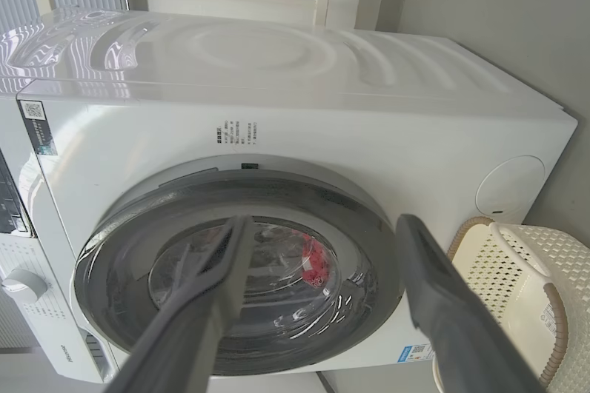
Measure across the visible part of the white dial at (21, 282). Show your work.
Actual size ≈ 5.3 cm
Endpoints: (11, 272), (38, 298)
Apparent size = √((38 - 11)² + (298 - 272)²) = 37 px
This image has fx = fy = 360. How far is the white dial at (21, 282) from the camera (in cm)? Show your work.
Depth = focal length × actual size / apparent size = 360 × 5.3 / 37 = 51.6 cm
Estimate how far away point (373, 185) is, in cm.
49.7
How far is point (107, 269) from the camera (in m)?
0.472
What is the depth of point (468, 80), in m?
0.568
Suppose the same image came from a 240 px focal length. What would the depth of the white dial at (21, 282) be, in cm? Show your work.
Depth = focal length × actual size / apparent size = 240 × 5.3 / 37 = 34.4 cm
